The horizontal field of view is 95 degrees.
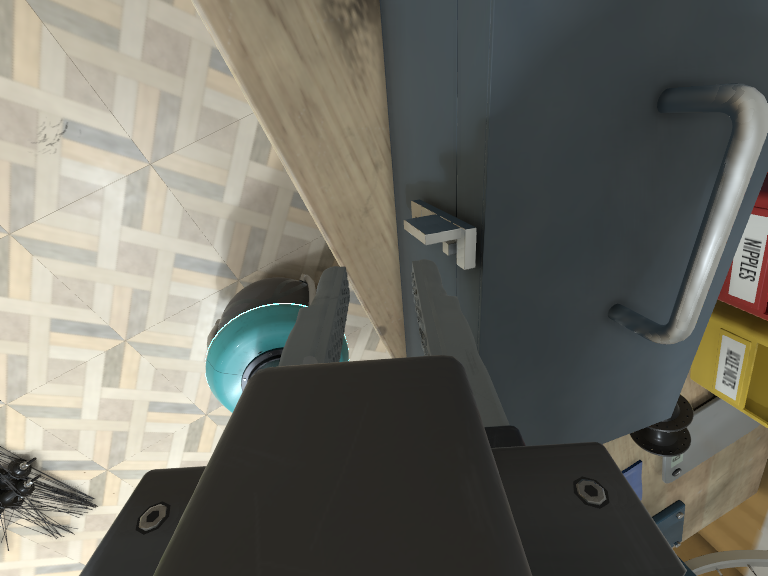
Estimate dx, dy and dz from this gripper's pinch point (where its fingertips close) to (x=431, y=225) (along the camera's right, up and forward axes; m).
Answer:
(0.024, 0.025, -0.002)

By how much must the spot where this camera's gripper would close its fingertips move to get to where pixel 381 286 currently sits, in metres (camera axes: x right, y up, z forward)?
(0.000, -0.003, 0.130)

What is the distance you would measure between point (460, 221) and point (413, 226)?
0.074ft

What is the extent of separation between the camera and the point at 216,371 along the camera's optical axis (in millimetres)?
826

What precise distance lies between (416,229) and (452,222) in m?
0.018

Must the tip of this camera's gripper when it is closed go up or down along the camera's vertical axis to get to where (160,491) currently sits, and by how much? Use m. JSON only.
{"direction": "down", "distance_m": 0.038}

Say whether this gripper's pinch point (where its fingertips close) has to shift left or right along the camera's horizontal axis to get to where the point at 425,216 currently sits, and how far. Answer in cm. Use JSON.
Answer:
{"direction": "right", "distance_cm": 2.3}

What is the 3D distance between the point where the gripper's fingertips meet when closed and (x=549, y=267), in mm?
86

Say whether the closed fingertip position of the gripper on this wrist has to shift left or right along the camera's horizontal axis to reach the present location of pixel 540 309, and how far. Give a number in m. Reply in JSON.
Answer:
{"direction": "right", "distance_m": 0.086}

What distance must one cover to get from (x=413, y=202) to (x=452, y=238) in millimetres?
60

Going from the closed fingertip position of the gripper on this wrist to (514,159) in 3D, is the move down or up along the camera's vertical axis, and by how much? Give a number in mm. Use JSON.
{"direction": "up", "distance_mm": 49}

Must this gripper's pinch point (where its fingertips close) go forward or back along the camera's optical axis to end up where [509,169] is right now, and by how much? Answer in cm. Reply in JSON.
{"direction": "back", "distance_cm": 2.1}

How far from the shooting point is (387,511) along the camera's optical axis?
0.031 m

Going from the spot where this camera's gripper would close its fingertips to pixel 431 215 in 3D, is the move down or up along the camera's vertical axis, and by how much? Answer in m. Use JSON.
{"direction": "up", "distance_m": 0.033}

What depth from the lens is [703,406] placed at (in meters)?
0.543

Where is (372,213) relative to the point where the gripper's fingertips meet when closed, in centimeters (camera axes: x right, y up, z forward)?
(-0.7, 5.3, 10.1)

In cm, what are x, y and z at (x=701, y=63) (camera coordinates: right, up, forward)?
(14.0, 9.9, 15.4)

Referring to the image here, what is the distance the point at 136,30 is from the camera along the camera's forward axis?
0.827 m

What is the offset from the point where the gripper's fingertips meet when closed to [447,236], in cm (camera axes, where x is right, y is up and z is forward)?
(3.1, 1.9, -1.0)

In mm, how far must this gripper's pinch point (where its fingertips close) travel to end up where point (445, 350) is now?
74
